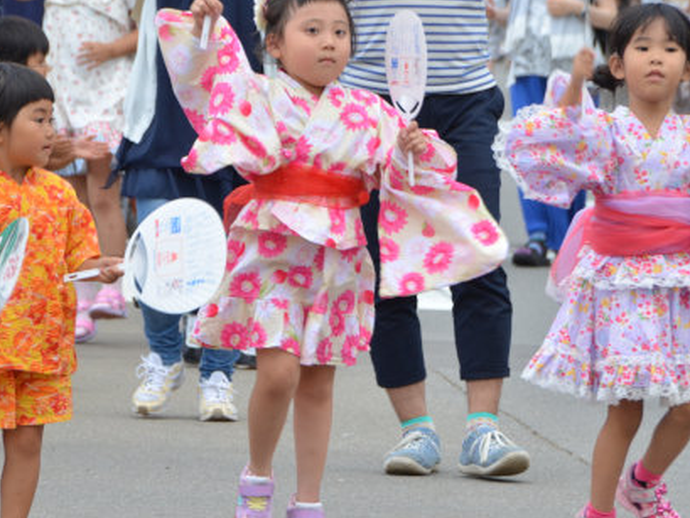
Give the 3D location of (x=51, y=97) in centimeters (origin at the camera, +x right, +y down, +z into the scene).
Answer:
(-78, -43, 985)

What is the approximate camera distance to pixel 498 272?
1296cm

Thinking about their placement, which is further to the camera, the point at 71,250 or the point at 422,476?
the point at 422,476

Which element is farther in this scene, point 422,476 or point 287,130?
point 422,476

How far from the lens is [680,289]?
970cm

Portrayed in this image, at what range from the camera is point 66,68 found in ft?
62.4

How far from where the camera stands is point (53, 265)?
9.61 meters

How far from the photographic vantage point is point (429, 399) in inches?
616

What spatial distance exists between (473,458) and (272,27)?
8.82ft

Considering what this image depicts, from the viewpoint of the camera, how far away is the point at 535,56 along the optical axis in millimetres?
24208

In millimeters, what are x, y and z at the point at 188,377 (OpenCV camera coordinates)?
(-707, 532, 16727)

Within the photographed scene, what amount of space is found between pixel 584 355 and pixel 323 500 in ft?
6.60

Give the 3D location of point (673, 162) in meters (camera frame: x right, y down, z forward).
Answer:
(0.87, -0.25, 9.79)

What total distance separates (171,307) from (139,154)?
5.50 meters

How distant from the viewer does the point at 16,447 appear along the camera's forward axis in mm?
9562

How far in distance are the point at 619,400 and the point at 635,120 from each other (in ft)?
2.51

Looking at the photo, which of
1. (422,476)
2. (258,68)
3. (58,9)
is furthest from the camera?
(58,9)

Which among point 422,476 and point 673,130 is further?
point 422,476

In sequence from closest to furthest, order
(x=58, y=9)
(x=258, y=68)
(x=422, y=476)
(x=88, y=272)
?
(x=88, y=272), (x=422, y=476), (x=258, y=68), (x=58, y=9)

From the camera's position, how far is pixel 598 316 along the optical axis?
9768 millimetres

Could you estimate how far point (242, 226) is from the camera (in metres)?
9.97

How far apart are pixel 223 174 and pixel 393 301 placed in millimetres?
2116

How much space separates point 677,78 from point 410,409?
302cm
